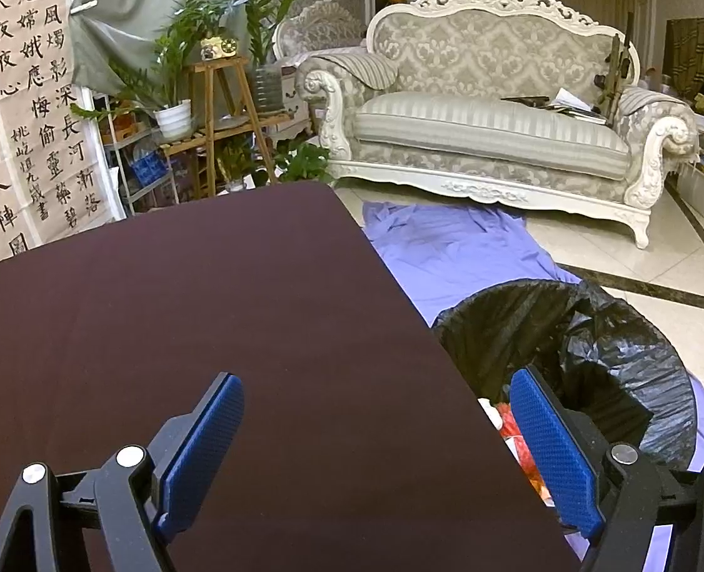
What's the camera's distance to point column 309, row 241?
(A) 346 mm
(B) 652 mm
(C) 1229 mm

A

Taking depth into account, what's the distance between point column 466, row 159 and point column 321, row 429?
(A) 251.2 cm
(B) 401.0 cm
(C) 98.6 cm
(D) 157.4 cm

D

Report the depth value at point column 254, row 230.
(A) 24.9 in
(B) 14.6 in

B

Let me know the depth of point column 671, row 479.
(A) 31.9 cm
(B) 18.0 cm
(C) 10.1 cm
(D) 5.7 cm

D

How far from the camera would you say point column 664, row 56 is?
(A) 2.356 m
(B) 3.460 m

A

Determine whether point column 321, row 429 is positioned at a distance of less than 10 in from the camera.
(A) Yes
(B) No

A

